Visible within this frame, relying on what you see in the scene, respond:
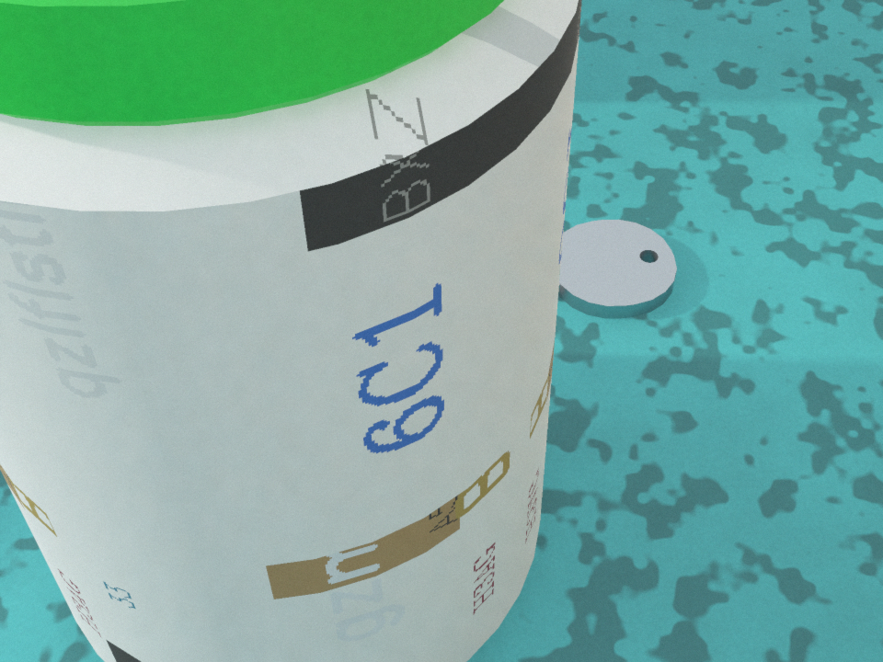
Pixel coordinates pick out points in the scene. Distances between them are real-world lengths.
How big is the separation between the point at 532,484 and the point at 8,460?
2.91 inches

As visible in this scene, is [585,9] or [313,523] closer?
[313,523]

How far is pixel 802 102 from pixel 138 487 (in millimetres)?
216

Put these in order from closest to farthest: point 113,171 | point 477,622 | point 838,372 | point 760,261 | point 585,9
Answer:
point 113,171 < point 477,622 < point 838,372 < point 760,261 < point 585,9

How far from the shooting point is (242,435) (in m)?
0.125

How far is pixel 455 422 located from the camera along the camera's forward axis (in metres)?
0.139

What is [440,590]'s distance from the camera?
0.164 m

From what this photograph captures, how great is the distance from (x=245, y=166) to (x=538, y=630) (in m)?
0.119

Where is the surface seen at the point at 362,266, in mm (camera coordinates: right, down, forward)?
(-8, -6, 112)

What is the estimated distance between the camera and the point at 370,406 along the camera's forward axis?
5.01 inches

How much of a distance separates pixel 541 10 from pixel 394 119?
23 millimetres

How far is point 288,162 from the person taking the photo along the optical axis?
10.2cm

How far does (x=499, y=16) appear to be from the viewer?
11.3 cm

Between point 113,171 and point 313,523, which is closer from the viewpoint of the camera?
point 113,171

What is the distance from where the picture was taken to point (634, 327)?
24.2cm

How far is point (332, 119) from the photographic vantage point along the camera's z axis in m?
0.103

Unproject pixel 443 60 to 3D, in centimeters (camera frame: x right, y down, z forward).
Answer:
(0.0, -2.5, 10.8)
